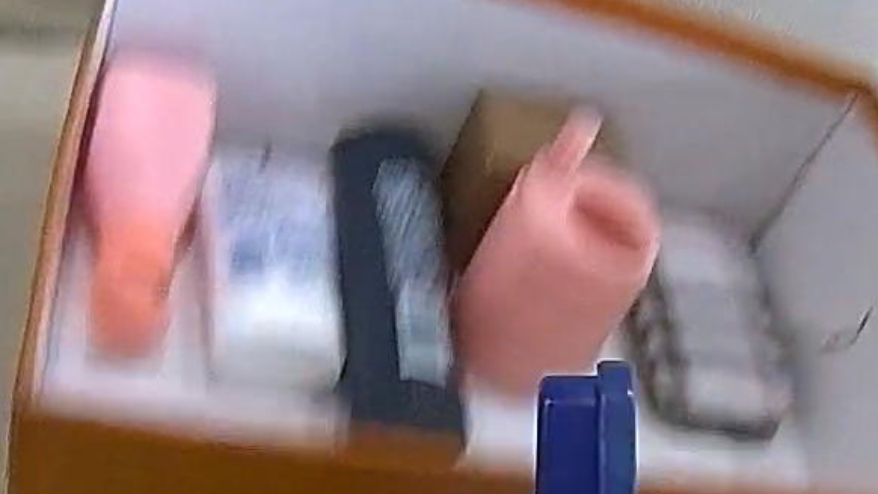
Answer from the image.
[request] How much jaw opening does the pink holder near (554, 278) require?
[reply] ~5.4 cm
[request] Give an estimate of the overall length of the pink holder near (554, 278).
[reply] ~9.0 cm
